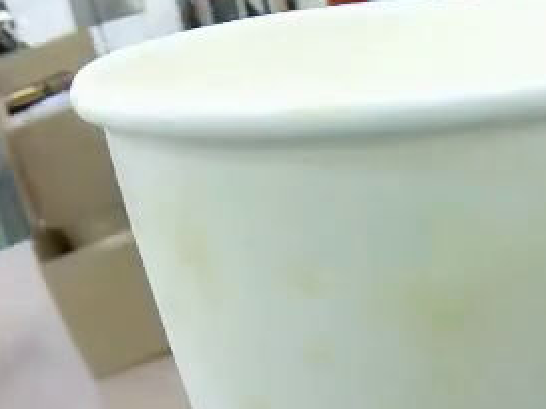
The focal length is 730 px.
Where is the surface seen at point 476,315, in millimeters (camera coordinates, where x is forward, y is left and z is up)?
(62, -18, -10)

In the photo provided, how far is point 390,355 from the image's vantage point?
6.5cm

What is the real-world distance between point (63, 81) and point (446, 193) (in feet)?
1.68

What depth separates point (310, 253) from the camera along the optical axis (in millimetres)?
62

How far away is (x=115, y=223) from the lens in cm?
57.3

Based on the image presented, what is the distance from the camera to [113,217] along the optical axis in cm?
57.1

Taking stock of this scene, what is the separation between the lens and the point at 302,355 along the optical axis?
6.8cm

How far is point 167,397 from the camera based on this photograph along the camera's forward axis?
1.454 ft

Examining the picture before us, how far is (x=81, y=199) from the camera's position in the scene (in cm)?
55.7

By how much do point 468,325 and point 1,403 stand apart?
19.72 inches

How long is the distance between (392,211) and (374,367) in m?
0.02

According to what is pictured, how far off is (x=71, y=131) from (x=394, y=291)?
0.50 m

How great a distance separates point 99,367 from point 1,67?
0.22 metres

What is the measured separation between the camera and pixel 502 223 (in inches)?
2.27

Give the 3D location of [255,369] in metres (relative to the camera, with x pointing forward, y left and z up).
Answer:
(0.073, 0.002, -0.017)

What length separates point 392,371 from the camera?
0.216ft

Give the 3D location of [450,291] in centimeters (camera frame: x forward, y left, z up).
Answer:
(6.1, -1.5, -0.7)
